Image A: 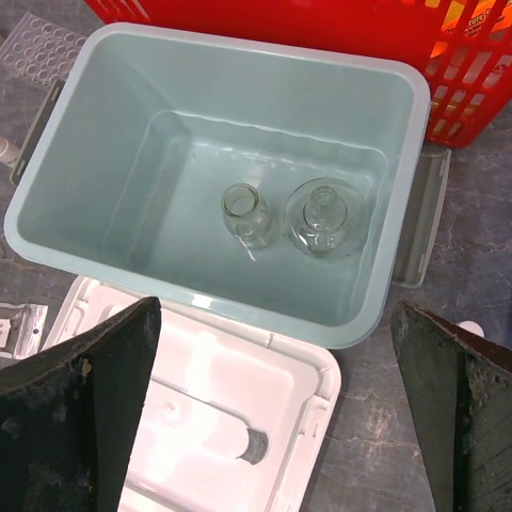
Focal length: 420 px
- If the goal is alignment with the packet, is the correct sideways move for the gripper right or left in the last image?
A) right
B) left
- B
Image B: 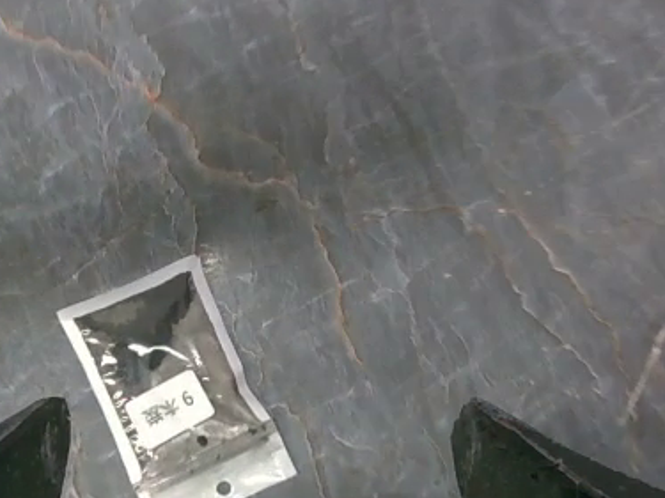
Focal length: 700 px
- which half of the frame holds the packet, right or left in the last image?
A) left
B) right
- A
